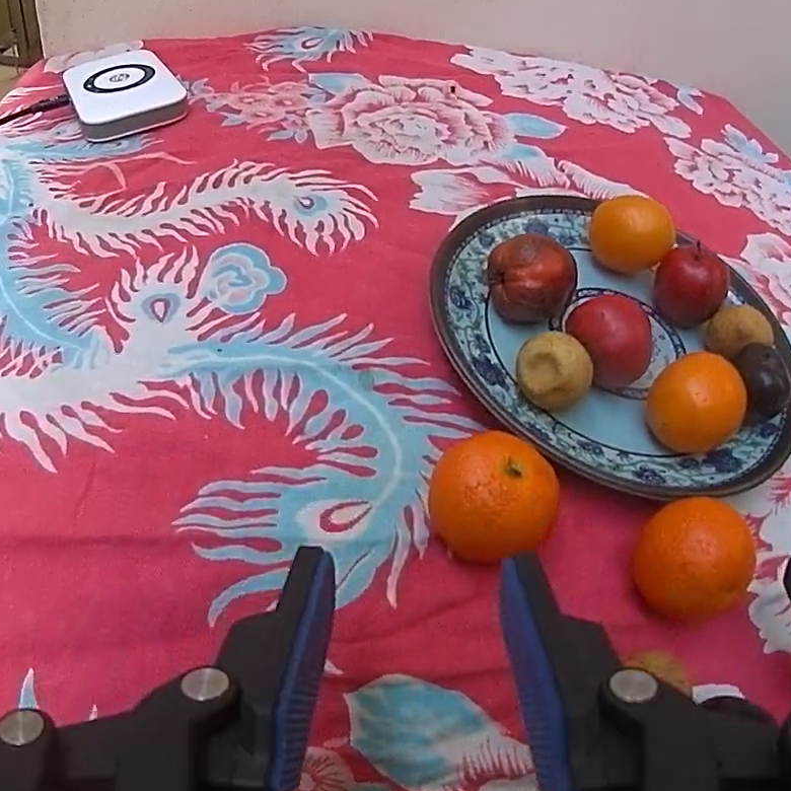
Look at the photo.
Does the tan round fruit at (553, 366) measure less than 0.01 meters in width? Yes or no?
no
what sideways direction should the tan round fruit at (553, 366) move in to be centred in the image horizontally?
left
Could you work out how the blue-patterned plate at (598, 439) must move to reach the tan round fruit at (553, 366), in terms of the camera's left/right, up/down and forward/back?
left 0.017 meters, up 0.022 meters and back 0.009 meters
